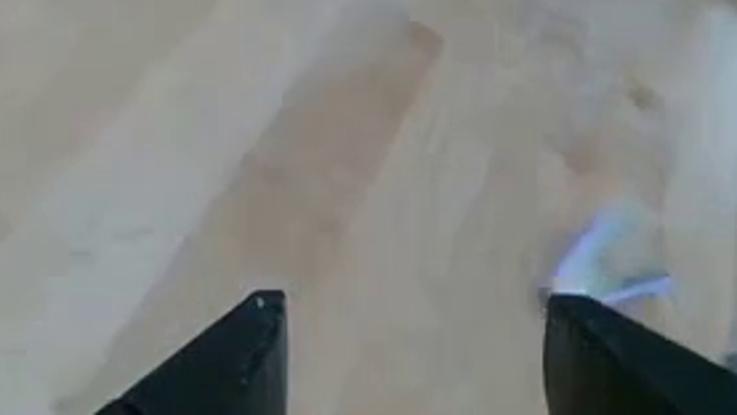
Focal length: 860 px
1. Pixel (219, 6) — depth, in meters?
0.361m
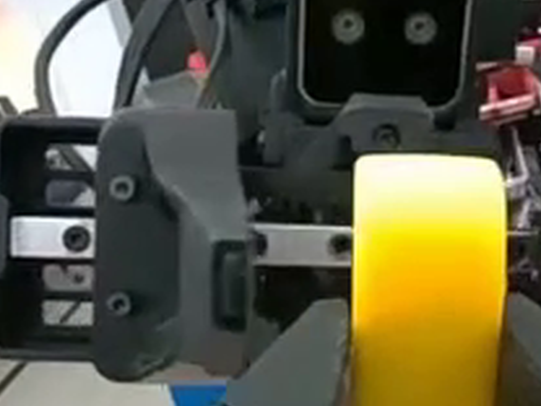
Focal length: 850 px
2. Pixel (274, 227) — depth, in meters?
0.196m
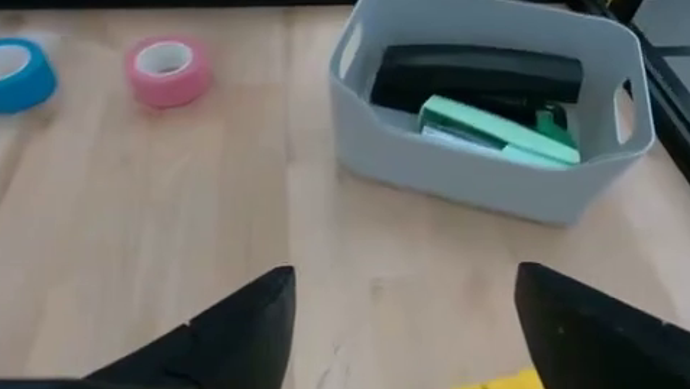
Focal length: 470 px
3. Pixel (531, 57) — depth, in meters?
0.340m
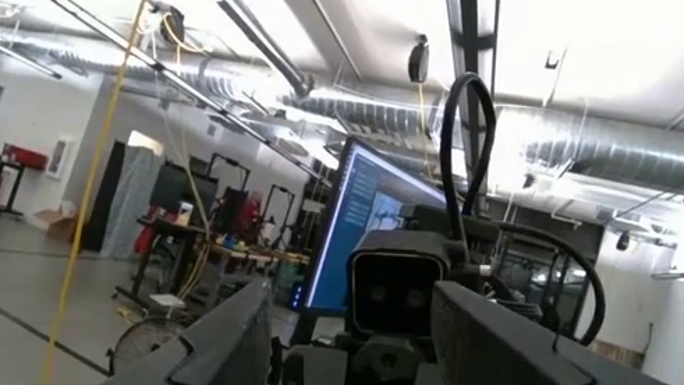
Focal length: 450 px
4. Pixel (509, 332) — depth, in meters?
0.077m
